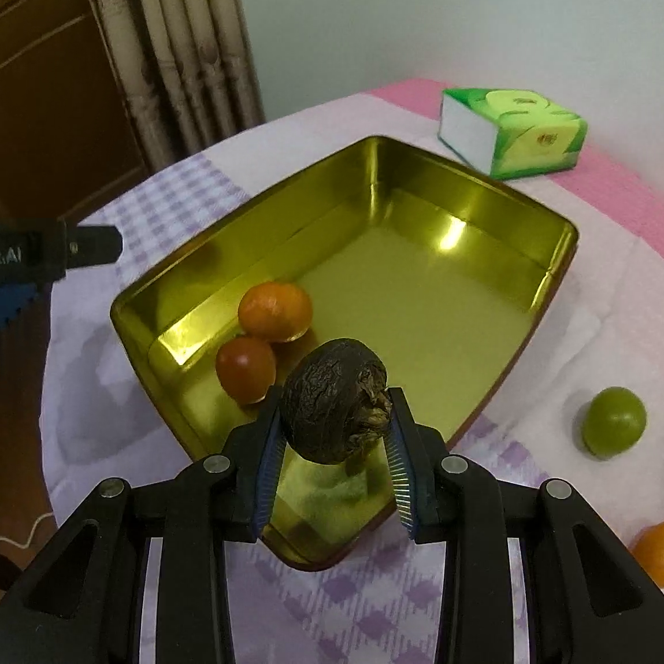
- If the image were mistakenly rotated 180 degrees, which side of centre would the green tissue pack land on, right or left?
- Left.
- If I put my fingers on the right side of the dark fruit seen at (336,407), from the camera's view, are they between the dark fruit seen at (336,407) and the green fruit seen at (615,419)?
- Yes.
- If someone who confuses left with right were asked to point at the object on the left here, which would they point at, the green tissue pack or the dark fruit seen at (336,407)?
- The green tissue pack.
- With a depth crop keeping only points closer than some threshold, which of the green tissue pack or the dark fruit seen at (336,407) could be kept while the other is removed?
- The dark fruit.
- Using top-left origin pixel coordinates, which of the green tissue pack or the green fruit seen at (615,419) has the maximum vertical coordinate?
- The green fruit.
